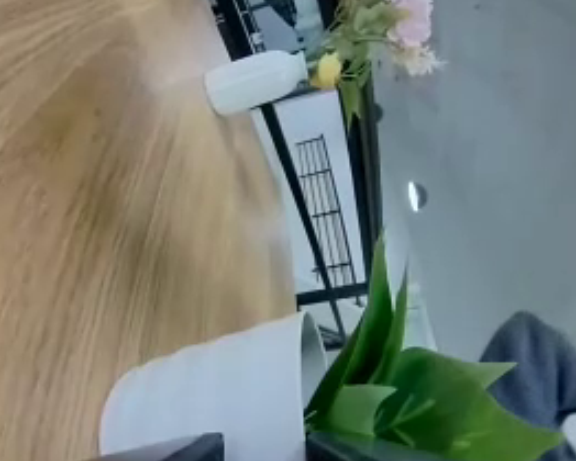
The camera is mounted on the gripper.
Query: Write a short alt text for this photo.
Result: A sideways view of a wooden tabletop with a leafy green plant in a white pot and a white vase of flowers.
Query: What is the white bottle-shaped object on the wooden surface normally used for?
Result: Holding flowers
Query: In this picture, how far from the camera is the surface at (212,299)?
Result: 27.9 cm
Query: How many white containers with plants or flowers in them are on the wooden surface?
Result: Two
